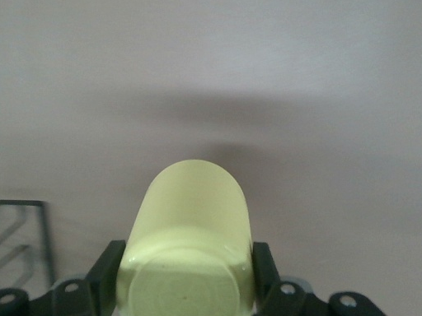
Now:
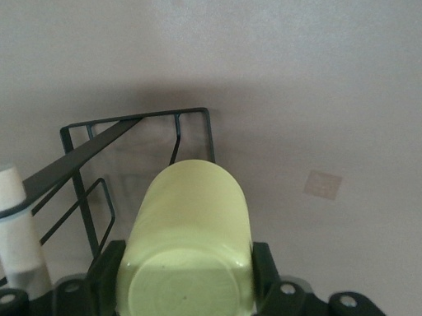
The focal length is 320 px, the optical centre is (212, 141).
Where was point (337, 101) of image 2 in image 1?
[133, 209]
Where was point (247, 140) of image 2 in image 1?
[73, 227]
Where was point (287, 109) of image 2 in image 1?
[99, 210]
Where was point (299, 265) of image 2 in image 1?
out of view
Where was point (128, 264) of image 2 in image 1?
moved
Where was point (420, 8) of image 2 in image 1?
[185, 154]
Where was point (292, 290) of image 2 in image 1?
on the gripper
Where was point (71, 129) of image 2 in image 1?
out of view
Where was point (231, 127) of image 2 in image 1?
[62, 217]
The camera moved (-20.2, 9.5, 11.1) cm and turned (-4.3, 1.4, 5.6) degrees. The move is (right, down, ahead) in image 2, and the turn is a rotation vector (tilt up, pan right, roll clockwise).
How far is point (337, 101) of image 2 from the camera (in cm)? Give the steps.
In image 1: (133, 209)
Lens distortion: small
Without the rotation = (133, 209) rotated by (4.3, -1.4, -5.6) degrees = (132, 192)
Disparity in x = 132 - 337 = -205 px
Pixels from centre = 132 - 212 = -80 px
Depth = (focal length × move right - pixels from centre × move ahead) / disparity = (320 × (-20.2) - (-80) × 11.1) / (-205) = (-6464 - (-888)) / (-205) = -5576 / (-205) = 27.2 cm
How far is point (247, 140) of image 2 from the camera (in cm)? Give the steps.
In image 1: (73, 227)
Lens distortion: small
Without the rotation = (73, 227) rotated by (4.3, -1.4, -5.6) degrees = (74, 216)
Disparity in x = 74 - 247 = -173 px
Pixels from centre = 74 - 212 = -138 px
Depth = (focal length × move right - pixels from centre × move ahead) / disparity = (320 × (-20.2) - (-138) × 11.1) / (-173) = (-6464 - (-1531.8)) / (-173) = -4932.2 / (-173) = 28.5 cm
